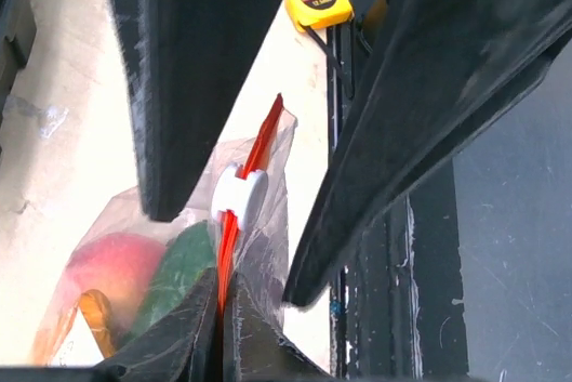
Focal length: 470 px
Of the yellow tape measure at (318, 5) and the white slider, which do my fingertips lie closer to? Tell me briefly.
The closer one is the white slider.
